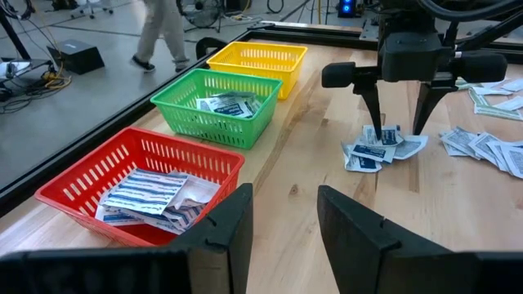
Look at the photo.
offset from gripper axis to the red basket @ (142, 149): Left by 5.9 inches and down by 1.9 inches.
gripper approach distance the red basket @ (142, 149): 7.4 inches.
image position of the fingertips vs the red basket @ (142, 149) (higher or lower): Lower.
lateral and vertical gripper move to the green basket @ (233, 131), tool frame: Left by 1.9 inches and down by 1.4 inches.
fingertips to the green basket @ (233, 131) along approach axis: 8.7 inches.
